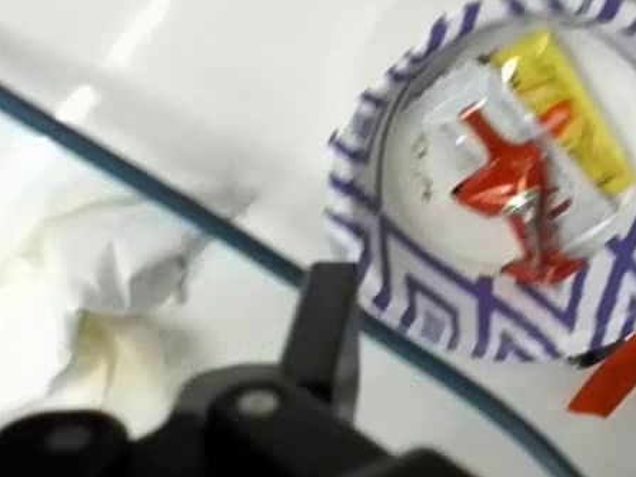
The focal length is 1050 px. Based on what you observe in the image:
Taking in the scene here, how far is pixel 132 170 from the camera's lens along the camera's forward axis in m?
0.38

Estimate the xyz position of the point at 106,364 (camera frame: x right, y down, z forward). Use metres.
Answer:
(-0.079, 0.048, 0.415)

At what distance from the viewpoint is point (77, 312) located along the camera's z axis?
15.34 inches

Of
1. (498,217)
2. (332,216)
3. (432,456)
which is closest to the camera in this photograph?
(432,456)

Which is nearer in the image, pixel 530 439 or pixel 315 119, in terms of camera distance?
pixel 315 119

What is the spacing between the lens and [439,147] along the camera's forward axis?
388 millimetres

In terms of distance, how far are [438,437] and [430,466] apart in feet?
1.24

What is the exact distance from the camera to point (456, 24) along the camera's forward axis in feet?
1.08

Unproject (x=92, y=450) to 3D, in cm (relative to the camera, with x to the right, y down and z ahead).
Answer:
(-2.2, 2.1, 10.9)

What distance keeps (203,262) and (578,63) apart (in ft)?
0.53

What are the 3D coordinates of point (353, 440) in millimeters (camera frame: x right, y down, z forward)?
(4, 21, 110)

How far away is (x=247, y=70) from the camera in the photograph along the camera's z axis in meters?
0.38

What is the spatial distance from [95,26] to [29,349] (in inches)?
4.77

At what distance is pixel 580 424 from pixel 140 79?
9.75 inches

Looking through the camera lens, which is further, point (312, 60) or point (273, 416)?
point (312, 60)

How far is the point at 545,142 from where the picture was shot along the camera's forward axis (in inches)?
15.01

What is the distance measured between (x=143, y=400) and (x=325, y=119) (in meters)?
0.13

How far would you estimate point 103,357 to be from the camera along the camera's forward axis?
16.27 inches

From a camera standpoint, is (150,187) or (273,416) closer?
(273,416)

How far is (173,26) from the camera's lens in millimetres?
366

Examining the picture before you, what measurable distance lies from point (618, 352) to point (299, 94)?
17.8cm

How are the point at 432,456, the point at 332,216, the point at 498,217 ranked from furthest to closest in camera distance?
the point at 498,217
the point at 332,216
the point at 432,456

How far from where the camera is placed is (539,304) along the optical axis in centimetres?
40.3
